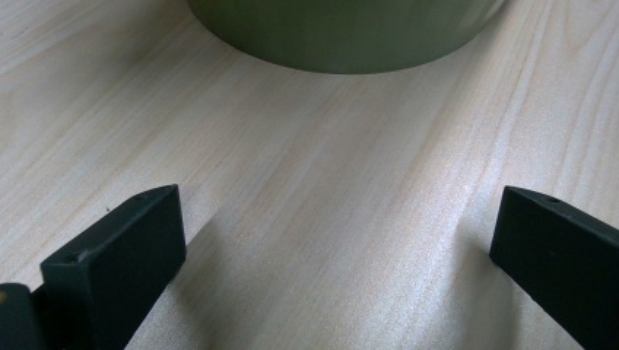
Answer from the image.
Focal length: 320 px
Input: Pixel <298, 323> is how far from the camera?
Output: Somewhere near 8.8 cm.
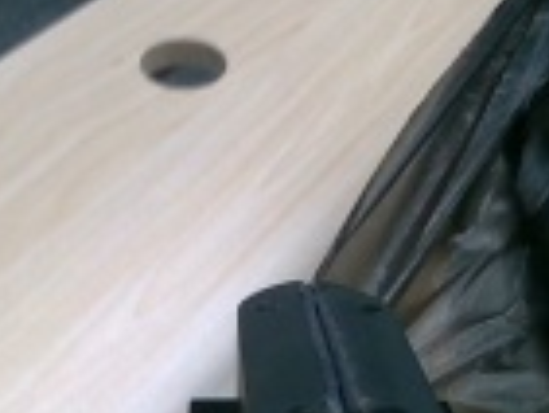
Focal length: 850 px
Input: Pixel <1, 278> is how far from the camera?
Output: Somewhere near 36.6 cm.
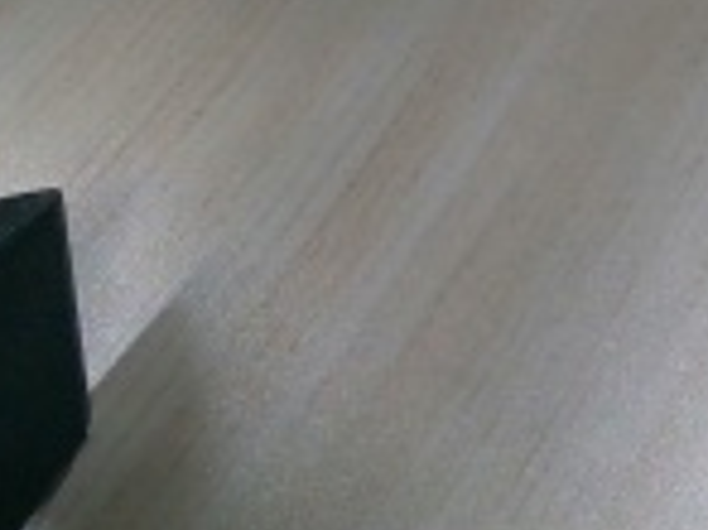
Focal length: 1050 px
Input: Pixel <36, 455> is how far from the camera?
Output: Somewhere near 8.4 cm.
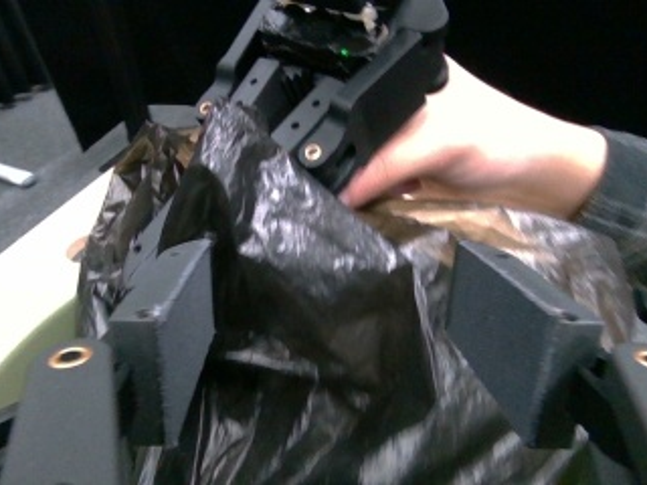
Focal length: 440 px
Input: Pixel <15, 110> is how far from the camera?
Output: Somewhere near 203.4 cm.
